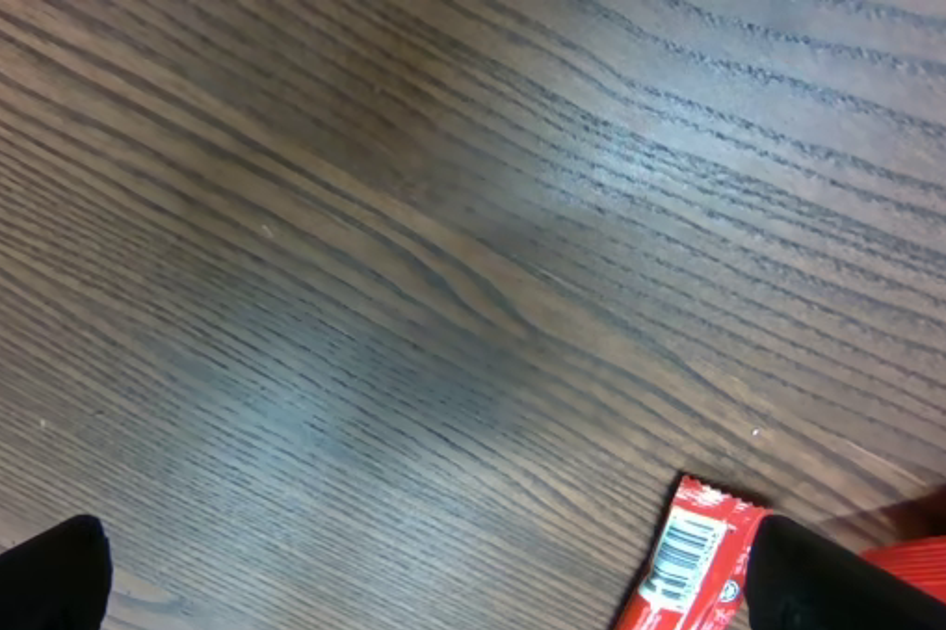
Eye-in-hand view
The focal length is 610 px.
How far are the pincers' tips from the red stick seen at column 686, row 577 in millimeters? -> 135 mm
